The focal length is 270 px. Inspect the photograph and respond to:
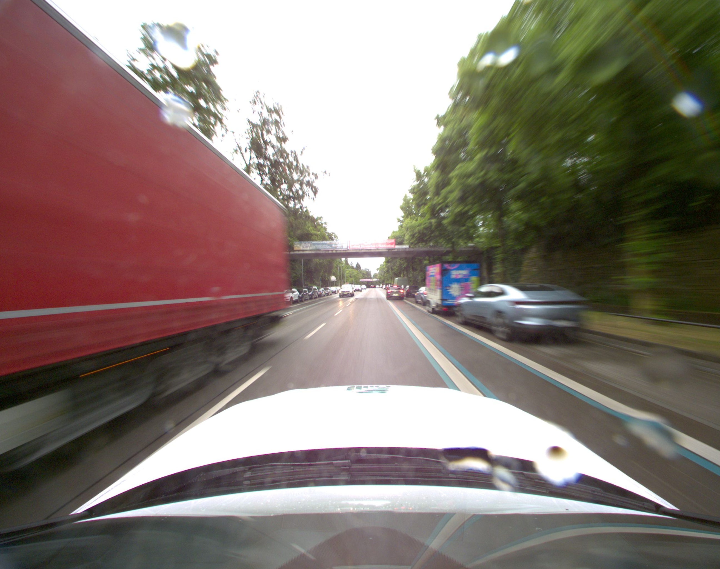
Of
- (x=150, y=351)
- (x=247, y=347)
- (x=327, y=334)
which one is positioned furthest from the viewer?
(x=327, y=334)

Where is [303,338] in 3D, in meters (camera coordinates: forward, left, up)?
(7.74, 1.77, -1.58)

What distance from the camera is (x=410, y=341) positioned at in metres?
7.06

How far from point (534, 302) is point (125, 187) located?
307 inches

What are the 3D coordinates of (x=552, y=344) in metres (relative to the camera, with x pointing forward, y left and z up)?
(6.58, -4.57, -1.48)

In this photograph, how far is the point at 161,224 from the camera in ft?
11.3

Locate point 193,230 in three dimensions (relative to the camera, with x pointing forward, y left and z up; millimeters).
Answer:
(4080, 2597, 779)

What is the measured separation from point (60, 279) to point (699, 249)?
1739cm

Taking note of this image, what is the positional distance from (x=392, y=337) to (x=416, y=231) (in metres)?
16.9

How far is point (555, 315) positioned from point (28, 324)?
832cm

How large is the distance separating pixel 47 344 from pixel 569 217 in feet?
73.1

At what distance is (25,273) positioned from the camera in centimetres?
207

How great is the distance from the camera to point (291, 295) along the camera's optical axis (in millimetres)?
8645

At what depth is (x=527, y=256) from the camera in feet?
72.3

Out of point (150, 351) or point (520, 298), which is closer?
point (150, 351)

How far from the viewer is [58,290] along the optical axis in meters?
2.26

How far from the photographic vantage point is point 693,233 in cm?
1052

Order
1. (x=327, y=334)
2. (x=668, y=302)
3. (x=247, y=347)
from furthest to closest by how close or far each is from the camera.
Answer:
(x=668, y=302) > (x=327, y=334) > (x=247, y=347)

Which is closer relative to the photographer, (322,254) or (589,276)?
(589,276)

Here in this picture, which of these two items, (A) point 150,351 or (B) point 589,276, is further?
(B) point 589,276

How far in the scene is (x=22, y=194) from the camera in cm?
204

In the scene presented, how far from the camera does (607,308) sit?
38.4 ft

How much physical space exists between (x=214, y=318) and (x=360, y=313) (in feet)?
32.7
